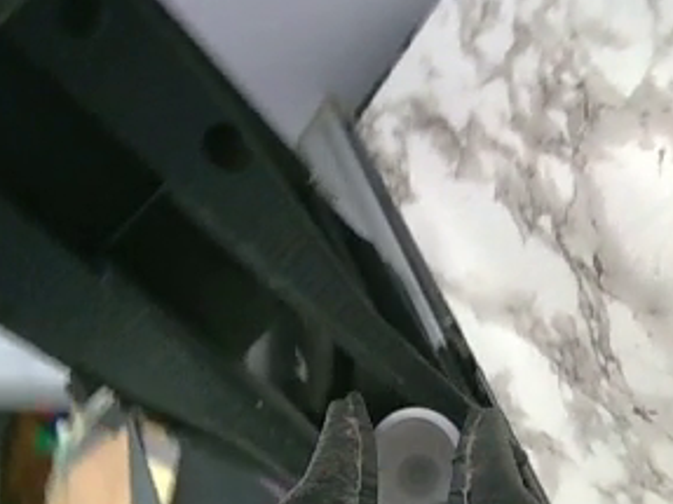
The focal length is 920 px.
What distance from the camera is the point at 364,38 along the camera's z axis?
29.58 inches

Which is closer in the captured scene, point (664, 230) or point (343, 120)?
point (664, 230)

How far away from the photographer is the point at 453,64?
652 mm

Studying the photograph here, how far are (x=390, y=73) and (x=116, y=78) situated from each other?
57.0cm

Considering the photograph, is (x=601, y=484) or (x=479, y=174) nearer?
(x=601, y=484)

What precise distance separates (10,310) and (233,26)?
1.916ft

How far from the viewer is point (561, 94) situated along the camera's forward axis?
552 mm

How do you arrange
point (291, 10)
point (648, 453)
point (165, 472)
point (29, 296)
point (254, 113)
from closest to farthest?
point (29, 296) < point (254, 113) < point (648, 453) < point (291, 10) < point (165, 472)

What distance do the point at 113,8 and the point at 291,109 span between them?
0.627m

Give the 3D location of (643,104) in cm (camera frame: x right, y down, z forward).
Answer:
(16.9, -8.2, 49.4)

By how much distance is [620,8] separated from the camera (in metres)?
0.528

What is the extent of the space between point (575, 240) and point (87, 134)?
1.247 feet

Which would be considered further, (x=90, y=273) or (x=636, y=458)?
(x=636, y=458)

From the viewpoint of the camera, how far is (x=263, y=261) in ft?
0.557

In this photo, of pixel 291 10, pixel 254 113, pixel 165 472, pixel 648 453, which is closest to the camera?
pixel 254 113

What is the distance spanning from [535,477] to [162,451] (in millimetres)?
460

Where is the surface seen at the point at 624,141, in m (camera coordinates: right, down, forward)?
(0.160, -0.061, 0.497)

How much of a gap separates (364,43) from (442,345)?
0.285 metres

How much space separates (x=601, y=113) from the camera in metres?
0.519

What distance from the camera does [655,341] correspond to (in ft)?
1.462

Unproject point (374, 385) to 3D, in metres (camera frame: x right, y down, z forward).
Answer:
(0.007, 0.025, 0.172)

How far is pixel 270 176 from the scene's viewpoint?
0.172 m

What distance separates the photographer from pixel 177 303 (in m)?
0.186
